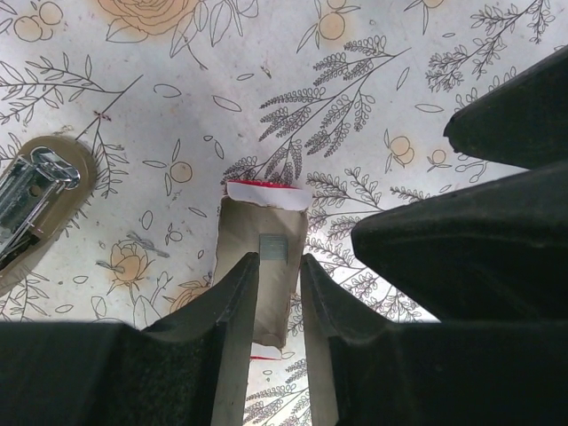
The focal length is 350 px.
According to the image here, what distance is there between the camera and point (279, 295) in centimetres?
16.1

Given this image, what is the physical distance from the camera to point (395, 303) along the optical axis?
0.571 feet

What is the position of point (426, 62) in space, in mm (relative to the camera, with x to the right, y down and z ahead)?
(63, -70, 154)

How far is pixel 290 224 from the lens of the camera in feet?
0.509

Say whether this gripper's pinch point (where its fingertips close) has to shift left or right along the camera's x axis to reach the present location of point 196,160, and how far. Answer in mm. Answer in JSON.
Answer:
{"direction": "left", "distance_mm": 35}

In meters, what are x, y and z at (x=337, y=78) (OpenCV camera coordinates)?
(0.022, -0.061, 0.150)

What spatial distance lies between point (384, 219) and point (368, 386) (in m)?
0.038

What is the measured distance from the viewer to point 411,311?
176mm

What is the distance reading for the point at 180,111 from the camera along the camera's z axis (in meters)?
0.143

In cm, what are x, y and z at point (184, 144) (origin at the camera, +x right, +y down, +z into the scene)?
(-4.3, -3.1, 14.6)

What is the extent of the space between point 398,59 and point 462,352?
5.88 inches

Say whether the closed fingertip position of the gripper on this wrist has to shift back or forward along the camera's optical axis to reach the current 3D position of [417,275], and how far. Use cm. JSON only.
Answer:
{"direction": "back", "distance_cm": 7.4}

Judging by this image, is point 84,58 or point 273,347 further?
point 273,347

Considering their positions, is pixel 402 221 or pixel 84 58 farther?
pixel 84 58

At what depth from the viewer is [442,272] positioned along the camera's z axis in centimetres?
6.6

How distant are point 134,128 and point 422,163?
0.129 meters

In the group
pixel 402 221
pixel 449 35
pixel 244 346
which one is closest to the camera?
pixel 402 221

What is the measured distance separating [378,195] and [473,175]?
0.049m

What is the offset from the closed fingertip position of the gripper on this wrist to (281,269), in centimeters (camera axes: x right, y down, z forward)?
(0.2, 0.5, 1.0)

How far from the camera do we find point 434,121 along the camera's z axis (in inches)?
6.27

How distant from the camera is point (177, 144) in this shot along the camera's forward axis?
5.74 inches

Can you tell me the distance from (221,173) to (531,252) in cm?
12.3

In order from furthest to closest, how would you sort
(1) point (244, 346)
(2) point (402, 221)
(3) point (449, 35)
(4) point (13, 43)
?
1. (3) point (449, 35)
2. (4) point (13, 43)
3. (1) point (244, 346)
4. (2) point (402, 221)

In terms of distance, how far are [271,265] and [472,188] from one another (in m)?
0.112

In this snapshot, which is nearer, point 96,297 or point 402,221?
point 402,221

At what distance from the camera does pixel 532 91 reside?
87mm

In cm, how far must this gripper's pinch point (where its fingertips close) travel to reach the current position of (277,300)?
2.4
